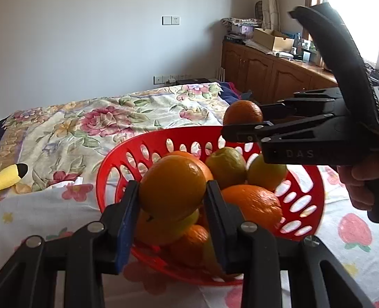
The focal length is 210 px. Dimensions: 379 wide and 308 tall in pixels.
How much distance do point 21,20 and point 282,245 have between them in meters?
2.116

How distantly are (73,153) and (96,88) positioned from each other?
1263 millimetres

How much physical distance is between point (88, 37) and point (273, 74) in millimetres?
1617

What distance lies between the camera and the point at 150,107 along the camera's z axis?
1.145 meters

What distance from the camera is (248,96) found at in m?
1.789

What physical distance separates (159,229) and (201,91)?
4.085ft

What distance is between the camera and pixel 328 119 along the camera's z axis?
13.8 cm

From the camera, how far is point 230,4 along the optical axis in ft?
5.861

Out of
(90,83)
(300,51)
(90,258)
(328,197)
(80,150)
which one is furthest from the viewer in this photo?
(90,83)

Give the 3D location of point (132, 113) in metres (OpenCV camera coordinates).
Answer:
(-0.300, -0.212, 1.074)

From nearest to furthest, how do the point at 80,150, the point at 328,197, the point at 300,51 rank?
the point at 328,197 < the point at 80,150 < the point at 300,51

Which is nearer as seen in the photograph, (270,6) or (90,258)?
(90,258)

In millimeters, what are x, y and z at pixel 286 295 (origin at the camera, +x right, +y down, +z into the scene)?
(114, 166, 186)

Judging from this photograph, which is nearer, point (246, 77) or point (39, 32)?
point (39, 32)

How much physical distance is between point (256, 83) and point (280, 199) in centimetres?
172.3

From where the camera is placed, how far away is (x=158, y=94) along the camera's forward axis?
1251 mm

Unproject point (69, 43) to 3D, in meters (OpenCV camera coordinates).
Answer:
(-1.038, -0.946, 1.441)

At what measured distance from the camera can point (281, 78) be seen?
58.11 inches

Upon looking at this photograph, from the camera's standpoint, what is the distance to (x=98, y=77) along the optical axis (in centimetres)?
175.4

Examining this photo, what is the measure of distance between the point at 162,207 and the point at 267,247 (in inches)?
2.24

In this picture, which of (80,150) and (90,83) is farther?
(90,83)

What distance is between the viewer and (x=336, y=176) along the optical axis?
35.8cm

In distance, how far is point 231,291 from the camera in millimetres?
203
